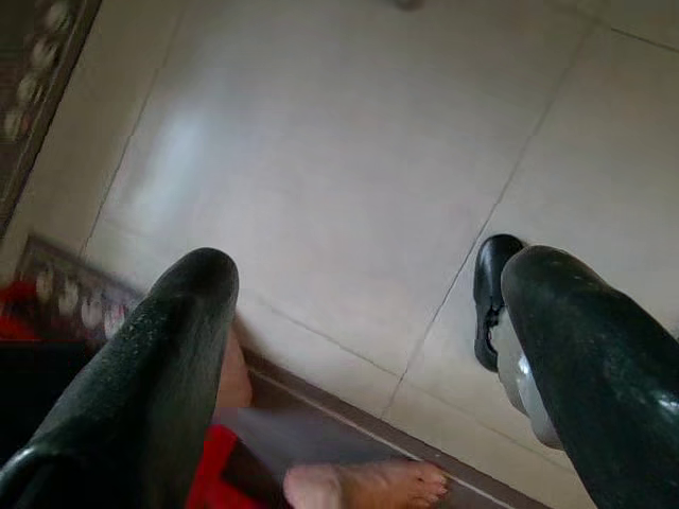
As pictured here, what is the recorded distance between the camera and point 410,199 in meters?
0.645

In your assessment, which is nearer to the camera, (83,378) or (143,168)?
(83,378)

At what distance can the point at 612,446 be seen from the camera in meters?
0.063

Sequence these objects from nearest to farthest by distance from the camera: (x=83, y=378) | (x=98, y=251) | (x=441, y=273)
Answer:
(x=83, y=378), (x=441, y=273), (x=98, y=251)

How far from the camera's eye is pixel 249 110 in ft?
2.273

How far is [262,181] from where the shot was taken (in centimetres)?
69.2

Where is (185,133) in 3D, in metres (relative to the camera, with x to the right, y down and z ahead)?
(-0.264, -0.199, 0.721)

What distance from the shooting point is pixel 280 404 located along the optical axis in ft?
2.310

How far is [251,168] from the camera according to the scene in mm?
695

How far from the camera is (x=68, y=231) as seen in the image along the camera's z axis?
779mm

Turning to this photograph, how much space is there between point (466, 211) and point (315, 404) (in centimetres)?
38.5

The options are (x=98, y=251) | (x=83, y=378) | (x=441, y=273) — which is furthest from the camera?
(x=98, y=251)

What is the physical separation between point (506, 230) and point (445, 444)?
339 millimetres

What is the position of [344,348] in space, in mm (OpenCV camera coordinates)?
(3, 154, 680)

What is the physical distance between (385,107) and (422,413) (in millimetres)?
469

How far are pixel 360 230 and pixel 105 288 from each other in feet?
1.541

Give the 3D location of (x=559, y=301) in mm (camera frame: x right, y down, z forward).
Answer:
(40, 9, 78)

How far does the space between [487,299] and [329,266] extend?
0.789 ft

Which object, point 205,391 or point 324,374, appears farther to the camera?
point 324,374

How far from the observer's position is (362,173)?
65.7 centimetres

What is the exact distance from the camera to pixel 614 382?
0.062 m

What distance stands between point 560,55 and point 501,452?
1.888ft
